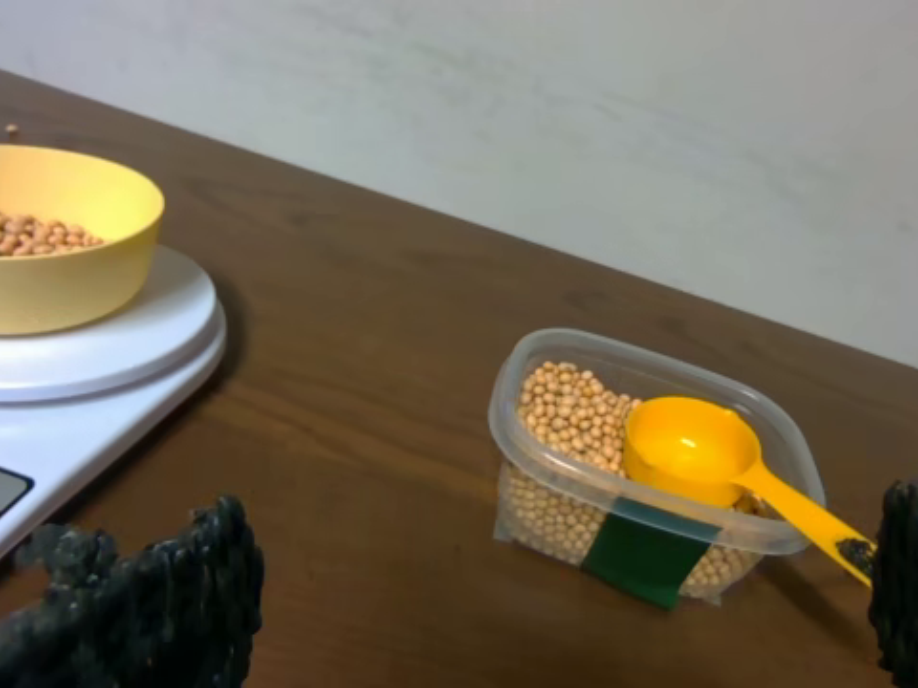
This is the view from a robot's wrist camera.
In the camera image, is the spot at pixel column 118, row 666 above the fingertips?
No
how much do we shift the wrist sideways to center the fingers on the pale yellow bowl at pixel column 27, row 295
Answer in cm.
Left 21.3 cm
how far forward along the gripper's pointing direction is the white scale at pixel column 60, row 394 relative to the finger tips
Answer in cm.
15.6 cm
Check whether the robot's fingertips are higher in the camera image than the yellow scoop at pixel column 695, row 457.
No
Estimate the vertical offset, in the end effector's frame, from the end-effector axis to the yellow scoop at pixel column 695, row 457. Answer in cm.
Down 10.8 cm
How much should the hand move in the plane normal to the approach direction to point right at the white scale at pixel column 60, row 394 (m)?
Left 0.213 m and down 0.059 m
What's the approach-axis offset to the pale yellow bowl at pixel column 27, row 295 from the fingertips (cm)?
15.9 cm
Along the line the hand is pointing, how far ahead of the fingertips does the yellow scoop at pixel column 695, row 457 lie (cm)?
18.3 cm
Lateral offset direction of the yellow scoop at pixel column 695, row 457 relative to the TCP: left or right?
Right
